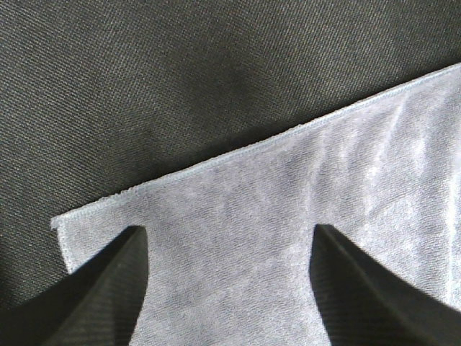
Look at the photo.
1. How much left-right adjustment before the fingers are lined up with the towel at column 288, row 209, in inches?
Relative to the jaws, the side-to-side position of the towel at column 288, row 209 is 1.5 in to the right.
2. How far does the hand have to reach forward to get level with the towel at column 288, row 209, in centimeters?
Along where the gripper points, the separation between its tips and the towel at column 288, row 209 is 9.7 cm.
